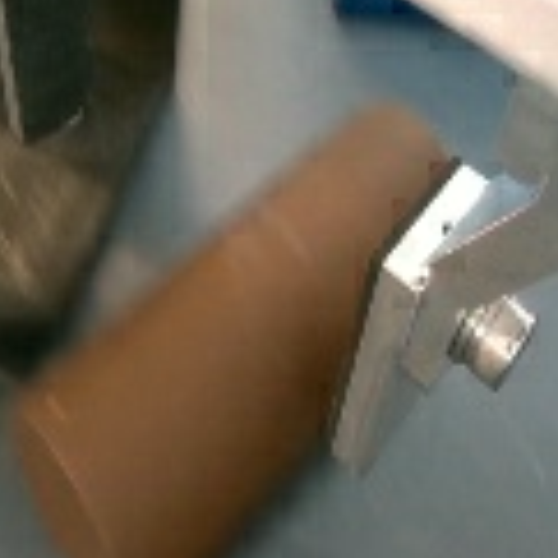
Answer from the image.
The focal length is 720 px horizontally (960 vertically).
(1) Kindly provide the distance between the spot at (440, 320) and the spot at (389, 537).
A. 3 cm B. 6 cm C. 2 cm
Solution: B
(2) At what distance from the camera does the spot at (223, 408) appear?
A. 13 cm B. 6 cm
Solution: A
(3) How much is the distance from the spot at (394, 408) to the spot at (6, 454)?
A. 5 cm B. 9 cm
Solution: B
(4) How much distance separates the camera from the spot at (76, 375)?
A. 13 cm B. 7 cm C. 2 cm D. 3 cm
Solution: A
(5) Depth reading at the spot at (389, 537)?
A. 16 cm B. 9 cm
Solution: A
